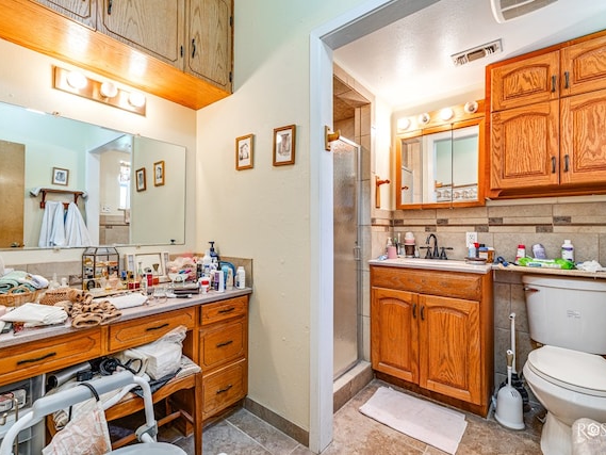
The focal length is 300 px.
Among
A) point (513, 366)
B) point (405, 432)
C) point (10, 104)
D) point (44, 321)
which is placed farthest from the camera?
point (513, 366)

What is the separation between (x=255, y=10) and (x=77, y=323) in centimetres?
213

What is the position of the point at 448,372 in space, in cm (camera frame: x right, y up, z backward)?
(100, -100, -206)

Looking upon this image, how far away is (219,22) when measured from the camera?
2045mm

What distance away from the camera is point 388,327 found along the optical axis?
2.35m

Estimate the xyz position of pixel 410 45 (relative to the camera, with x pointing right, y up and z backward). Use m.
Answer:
(0.72, 1.22, -2.00)

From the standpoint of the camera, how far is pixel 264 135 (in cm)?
190

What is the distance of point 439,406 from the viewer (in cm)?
211

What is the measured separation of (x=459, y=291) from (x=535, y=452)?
916mm

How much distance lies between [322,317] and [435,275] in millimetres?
963

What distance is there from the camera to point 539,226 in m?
2.17

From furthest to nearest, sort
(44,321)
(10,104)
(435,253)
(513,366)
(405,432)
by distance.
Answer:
(435,253) → (513,366) → (405,432) → (10,104) → (44,321)

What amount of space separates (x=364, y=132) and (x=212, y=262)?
166 cm

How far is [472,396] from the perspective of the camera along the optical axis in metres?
1.97

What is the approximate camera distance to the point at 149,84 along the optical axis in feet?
6.54

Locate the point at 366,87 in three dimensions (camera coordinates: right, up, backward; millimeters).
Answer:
(533, 1172, -2501)

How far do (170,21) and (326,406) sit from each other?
2.43m

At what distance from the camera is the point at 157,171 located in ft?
7.14

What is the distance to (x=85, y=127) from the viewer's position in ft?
5.92

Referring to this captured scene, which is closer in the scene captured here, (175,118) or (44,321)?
(44,321)

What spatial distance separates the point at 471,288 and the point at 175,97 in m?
2.49

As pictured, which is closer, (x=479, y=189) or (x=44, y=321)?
(x=44, y=321)
